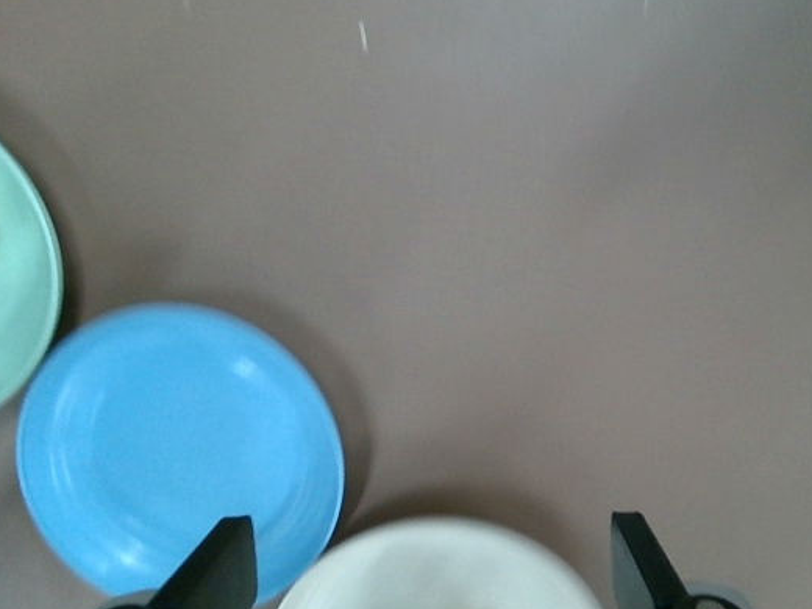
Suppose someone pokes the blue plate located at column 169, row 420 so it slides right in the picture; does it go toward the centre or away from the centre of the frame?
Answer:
toward the centre
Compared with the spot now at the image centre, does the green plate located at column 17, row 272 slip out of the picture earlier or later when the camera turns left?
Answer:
later
